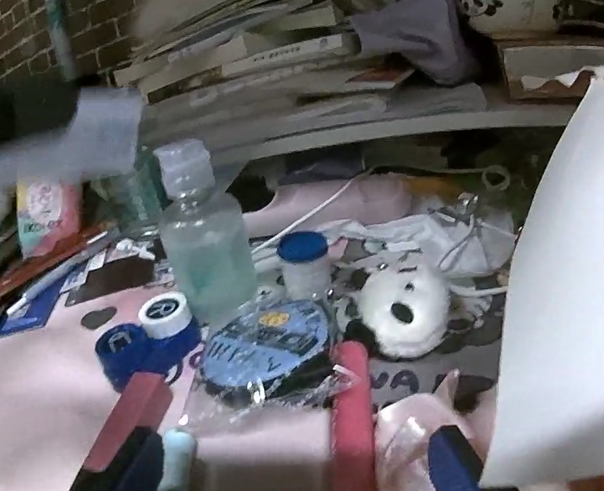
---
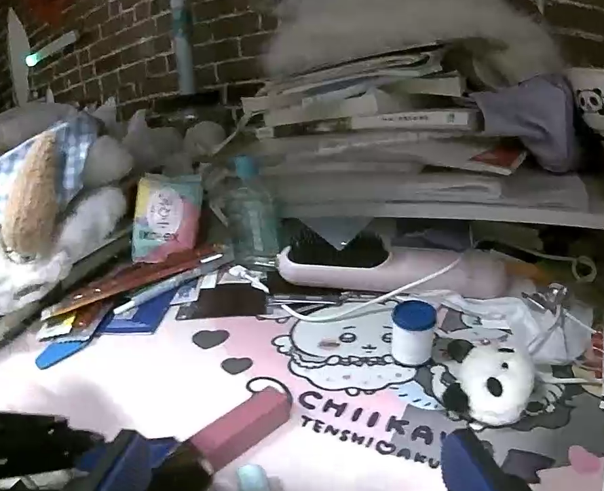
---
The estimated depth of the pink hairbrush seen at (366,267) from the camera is 342 mm.
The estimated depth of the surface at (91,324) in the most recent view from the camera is 332 mm.
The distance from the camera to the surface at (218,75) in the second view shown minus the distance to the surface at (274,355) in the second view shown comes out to 515 mm.
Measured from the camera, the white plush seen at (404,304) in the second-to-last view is 193 mm away.
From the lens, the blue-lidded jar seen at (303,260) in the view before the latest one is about 230 mm away.
